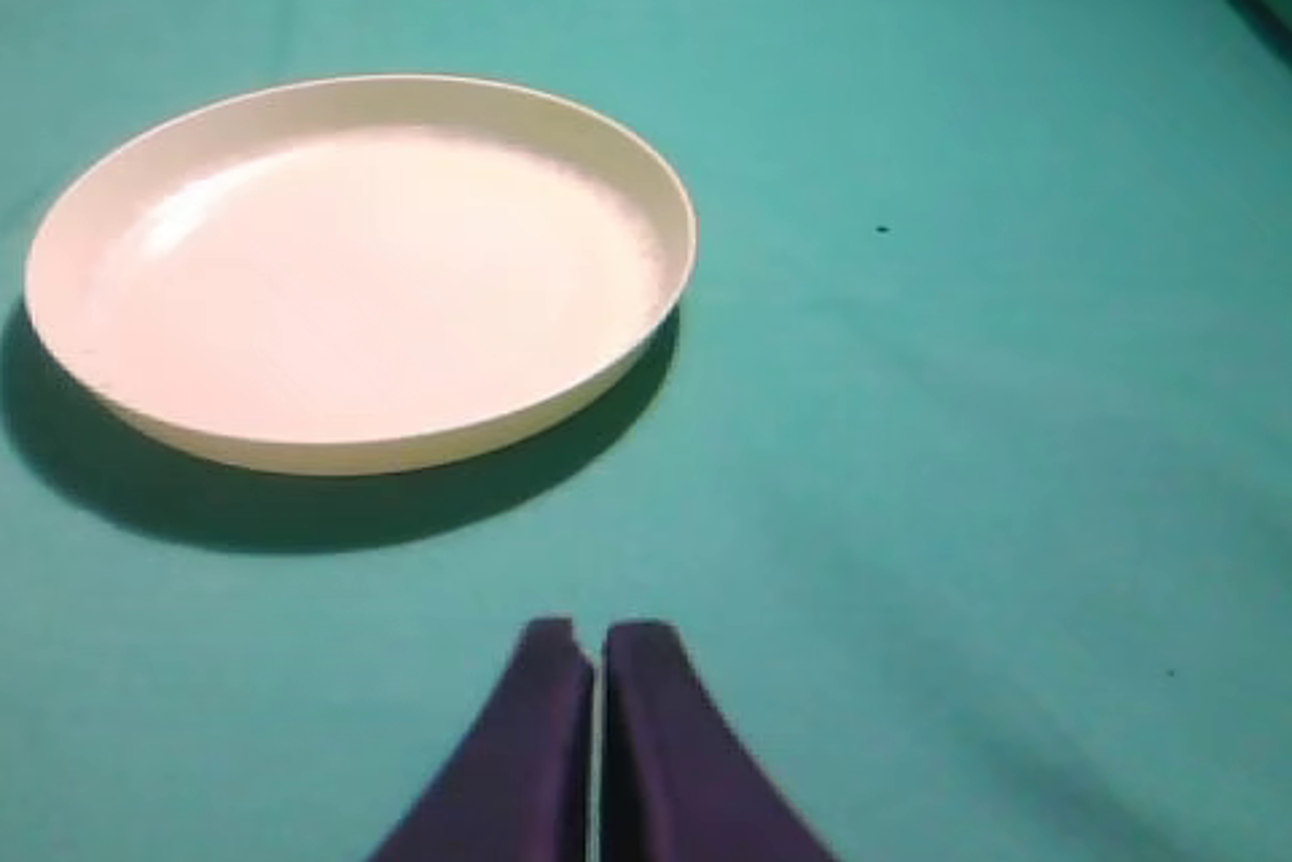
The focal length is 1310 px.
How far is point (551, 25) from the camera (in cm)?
52.7
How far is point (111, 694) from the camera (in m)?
0.268
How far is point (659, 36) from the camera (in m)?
0.519
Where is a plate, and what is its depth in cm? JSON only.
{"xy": [358, 269], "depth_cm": 38.5}
